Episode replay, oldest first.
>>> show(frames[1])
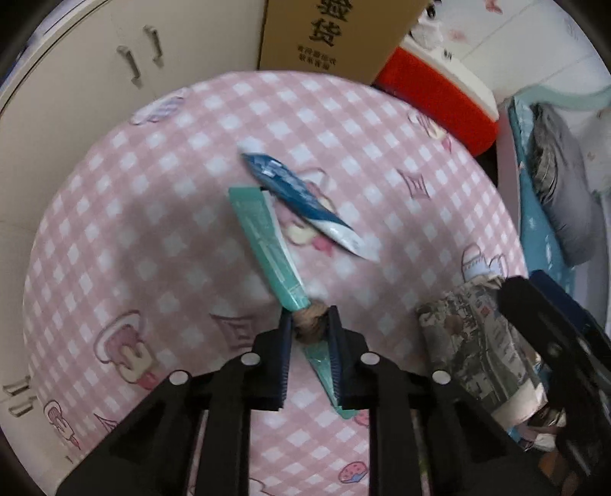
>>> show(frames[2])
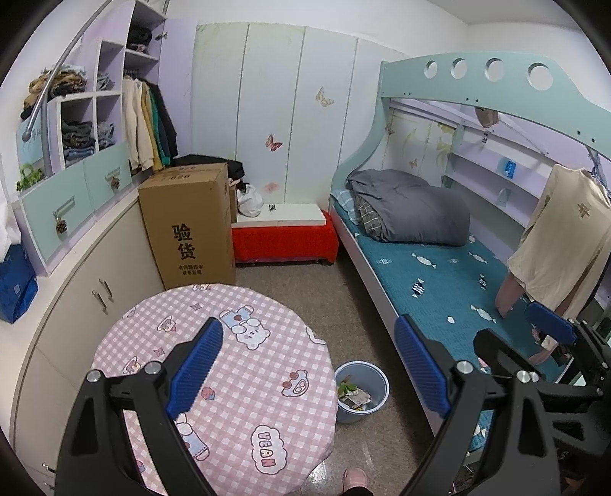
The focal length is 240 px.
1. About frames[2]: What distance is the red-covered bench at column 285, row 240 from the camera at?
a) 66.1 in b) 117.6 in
a)
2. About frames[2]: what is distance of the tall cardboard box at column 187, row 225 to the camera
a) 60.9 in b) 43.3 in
b)
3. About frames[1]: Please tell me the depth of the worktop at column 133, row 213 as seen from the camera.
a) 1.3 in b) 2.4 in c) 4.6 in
c)
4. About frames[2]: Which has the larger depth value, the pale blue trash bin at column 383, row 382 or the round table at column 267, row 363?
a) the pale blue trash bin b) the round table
a)
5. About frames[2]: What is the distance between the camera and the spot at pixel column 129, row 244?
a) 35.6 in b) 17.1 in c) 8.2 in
a)
